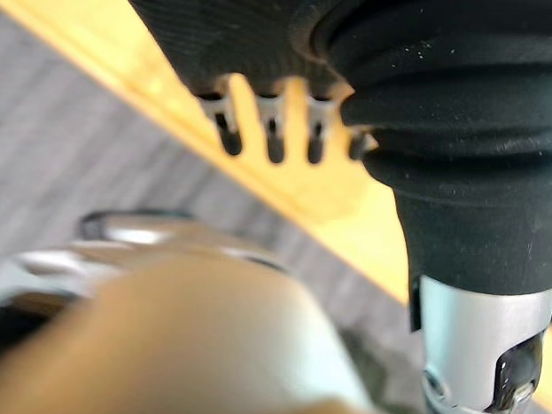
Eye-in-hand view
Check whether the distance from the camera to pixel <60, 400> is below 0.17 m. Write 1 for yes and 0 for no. 1
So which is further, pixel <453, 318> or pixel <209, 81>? pixel <209, 81>
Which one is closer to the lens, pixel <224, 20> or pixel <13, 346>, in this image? pixel <224, 20>
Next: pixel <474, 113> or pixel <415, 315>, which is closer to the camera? pixel <474, 113>
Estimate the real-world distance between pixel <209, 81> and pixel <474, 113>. 0.091 m
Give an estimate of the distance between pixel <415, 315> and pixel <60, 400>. 0.152 m
